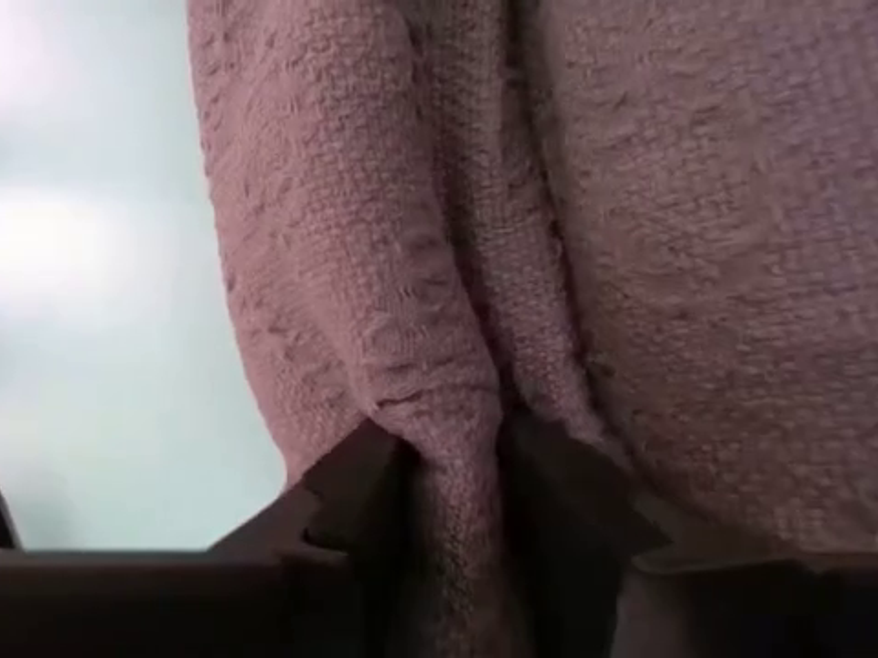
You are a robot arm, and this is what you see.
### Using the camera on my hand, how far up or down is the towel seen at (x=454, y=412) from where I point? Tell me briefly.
0.5 inches up relative to the gripper axis.

